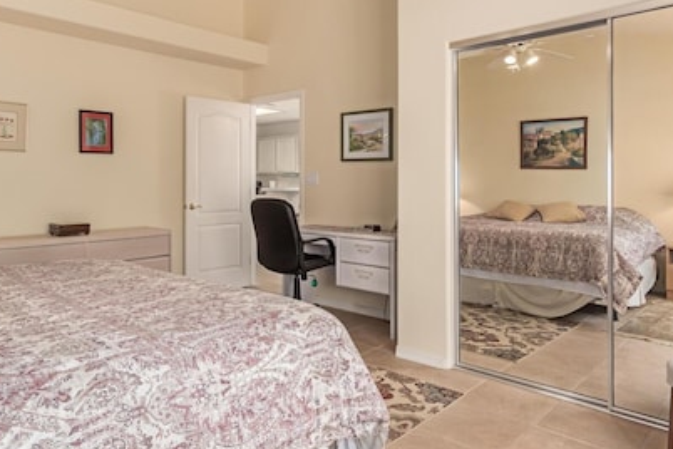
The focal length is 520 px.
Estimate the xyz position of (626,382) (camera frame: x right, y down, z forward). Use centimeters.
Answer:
(152, 82, 295)

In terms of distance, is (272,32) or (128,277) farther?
(272,32)

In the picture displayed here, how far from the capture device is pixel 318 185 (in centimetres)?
478

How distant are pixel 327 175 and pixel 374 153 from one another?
0.53 m

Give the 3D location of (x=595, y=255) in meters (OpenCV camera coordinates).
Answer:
(1.41, 0.16, 3.00)

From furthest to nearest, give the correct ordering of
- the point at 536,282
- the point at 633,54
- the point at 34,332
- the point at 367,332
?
the point at 367,332, the point at 536,282, the point at 633,54, the point at 34,332

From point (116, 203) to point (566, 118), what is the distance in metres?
3.49

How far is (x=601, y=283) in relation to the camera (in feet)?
9.81

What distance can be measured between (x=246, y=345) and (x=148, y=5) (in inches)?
151

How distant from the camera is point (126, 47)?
4261mm

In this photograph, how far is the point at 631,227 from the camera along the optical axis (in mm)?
2823

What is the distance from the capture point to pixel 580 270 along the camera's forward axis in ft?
10.1

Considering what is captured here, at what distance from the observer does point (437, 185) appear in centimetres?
340

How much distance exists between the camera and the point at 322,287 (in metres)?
4.91

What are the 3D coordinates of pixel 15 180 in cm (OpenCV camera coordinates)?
(-240, -33, 371)

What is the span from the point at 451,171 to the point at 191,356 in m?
2.38

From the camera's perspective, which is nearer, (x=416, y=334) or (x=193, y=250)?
(x=416, y=334)

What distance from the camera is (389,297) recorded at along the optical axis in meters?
4.21

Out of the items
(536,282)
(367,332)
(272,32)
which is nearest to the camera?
(536,282)

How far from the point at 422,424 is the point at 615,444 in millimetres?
851

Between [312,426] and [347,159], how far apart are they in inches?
124

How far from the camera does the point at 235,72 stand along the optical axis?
5.21 metres

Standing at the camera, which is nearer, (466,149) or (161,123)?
(466,149)
